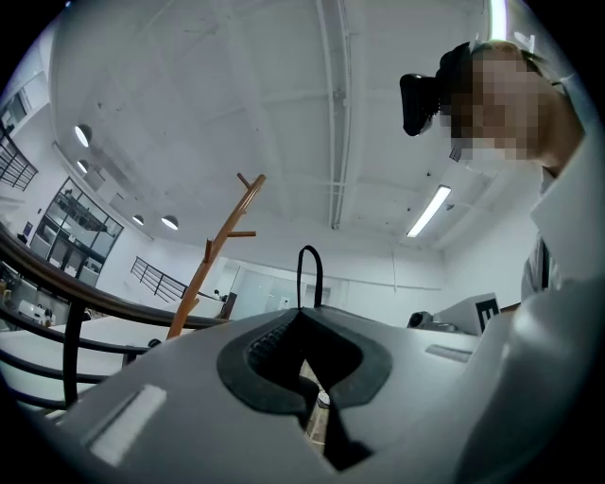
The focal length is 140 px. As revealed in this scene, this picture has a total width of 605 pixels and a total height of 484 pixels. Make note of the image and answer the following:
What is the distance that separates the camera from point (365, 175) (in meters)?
2.295

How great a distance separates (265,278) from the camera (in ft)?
16.078

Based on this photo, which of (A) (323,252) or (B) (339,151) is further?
(A) (323,252)

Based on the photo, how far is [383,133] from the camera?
5.299ft

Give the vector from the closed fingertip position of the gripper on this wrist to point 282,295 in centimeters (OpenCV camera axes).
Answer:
(-63.5, 180.4, 452.2)

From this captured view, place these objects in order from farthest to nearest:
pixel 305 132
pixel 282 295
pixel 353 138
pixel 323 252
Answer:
pixel 282 295 > pixel 323 252 > pixel 305 132 > pixel 353 138

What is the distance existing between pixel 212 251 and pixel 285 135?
2483mm

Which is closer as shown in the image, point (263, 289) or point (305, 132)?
point (305, 132)

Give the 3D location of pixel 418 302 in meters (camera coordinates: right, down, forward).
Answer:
(2.676, 1.421, 2.556)

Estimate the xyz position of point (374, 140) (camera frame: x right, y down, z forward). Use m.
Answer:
(1.111, -1.509, 1.741)

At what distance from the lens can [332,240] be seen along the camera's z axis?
348.2 centimetres

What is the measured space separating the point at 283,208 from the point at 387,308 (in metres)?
3.388

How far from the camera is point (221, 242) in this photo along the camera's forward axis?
0.428 meters

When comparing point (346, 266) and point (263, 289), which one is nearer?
point (346, 266)

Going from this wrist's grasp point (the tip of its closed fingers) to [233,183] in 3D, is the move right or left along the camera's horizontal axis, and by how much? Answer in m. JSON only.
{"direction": "left", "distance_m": 1.663}

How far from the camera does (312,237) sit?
140.80 inches

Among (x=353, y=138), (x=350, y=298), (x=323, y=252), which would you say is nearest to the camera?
(x=353, y=138)

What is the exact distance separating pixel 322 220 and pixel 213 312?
345.2 cm

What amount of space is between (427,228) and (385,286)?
1.687m

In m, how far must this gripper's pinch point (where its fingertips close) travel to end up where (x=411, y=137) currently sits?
2.626

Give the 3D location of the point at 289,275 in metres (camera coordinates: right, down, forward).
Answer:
(-0.384, 1.223, 4.898)

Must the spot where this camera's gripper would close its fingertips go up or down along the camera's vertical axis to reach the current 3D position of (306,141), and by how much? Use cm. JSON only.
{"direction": "up", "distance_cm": 173.0}

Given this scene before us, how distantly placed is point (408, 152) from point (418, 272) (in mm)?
2666

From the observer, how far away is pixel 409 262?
9.708 feet

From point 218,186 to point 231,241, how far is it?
5.056 ft

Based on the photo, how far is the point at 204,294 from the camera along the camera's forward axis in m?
3.439

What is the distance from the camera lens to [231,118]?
1890 mm
